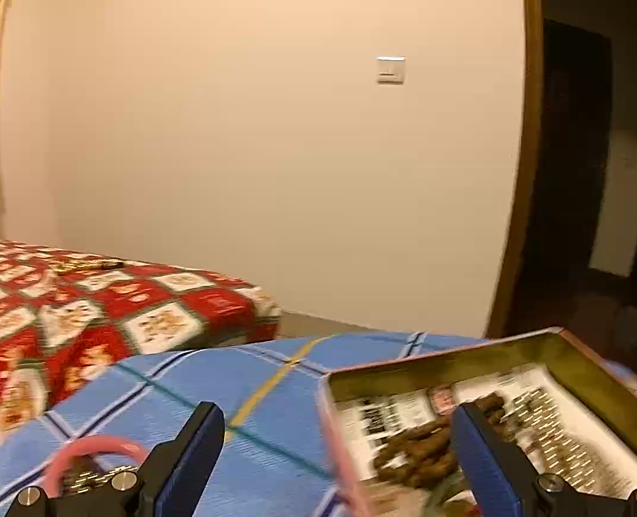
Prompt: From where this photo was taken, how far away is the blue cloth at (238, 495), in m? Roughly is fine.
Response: About 0.16 metres from the camera.

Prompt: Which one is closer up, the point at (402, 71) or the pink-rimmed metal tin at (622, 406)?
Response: The pink-rimmed metal tin at (622, 406) sits closer.

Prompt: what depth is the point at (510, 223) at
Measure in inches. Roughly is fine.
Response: Depth: 44 inches.

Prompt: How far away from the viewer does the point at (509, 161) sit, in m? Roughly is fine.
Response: The point at (509, 161) sits about 1.06 metres away.

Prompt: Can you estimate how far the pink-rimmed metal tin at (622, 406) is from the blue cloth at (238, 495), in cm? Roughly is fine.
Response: Around 26 centimetres.

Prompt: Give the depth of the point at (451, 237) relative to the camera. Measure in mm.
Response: The camera is 1199 millimetres from the point at (451, 237).

